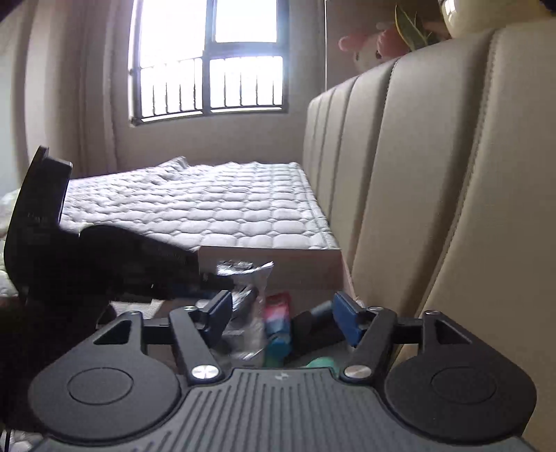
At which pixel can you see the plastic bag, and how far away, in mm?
(245, 274), 267 mm

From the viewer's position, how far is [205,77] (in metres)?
1.782

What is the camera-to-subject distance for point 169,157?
2020 millimetres

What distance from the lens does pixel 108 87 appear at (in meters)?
1.653

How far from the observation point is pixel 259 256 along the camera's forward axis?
344 mm

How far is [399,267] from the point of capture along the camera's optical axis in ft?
0.785

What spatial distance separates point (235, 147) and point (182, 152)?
1.507ft

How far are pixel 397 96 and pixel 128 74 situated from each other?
2.413m

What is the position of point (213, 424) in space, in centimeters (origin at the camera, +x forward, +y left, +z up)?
(3.9, 1.3, -3.7)

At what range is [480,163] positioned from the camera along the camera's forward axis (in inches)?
5.07

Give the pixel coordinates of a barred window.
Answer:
(212, 58)

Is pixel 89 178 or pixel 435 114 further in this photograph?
pixel 89 178

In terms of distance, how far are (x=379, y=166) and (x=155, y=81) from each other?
229.1cm

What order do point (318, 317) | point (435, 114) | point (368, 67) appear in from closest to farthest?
point (435, 114)
point (318, 317)
point (368, 67)

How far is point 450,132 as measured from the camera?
15.8 cm

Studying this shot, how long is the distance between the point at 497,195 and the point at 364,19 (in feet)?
4.113

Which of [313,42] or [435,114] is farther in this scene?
[313,42]

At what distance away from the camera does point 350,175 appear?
423 mm

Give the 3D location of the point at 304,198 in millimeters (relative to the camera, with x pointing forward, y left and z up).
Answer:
(758, -66, 104)
